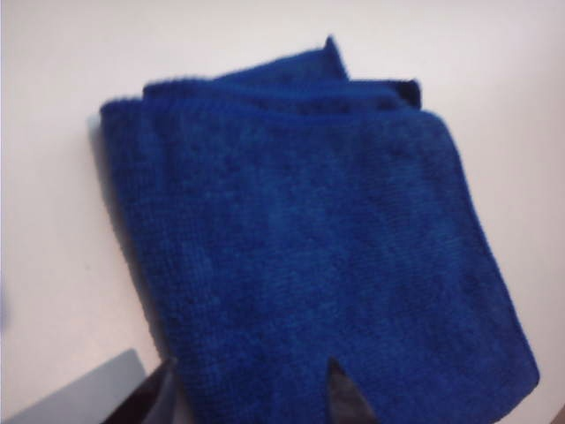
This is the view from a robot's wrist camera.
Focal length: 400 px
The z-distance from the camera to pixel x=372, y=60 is 23 cm.
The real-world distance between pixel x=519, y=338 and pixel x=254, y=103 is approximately 16 cm.
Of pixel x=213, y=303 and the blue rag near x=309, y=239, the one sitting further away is the blue rag near x=309, y=239.
